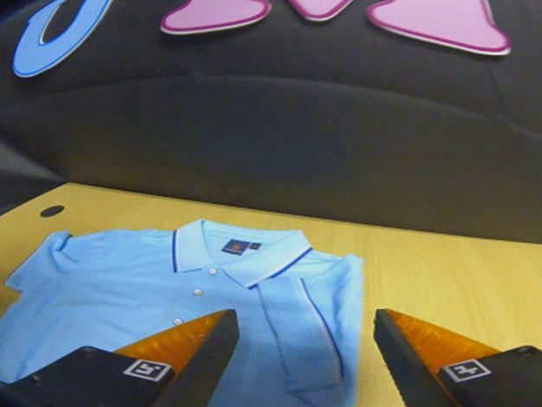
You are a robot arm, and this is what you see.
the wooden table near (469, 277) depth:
0.261 meters
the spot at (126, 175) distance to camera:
0.441 meters
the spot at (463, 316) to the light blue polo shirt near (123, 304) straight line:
0.379 meters
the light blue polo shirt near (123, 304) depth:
0.227 meters
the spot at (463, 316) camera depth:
0.203 meters
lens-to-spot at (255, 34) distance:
0.216 meters
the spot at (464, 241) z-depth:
0.333 meters
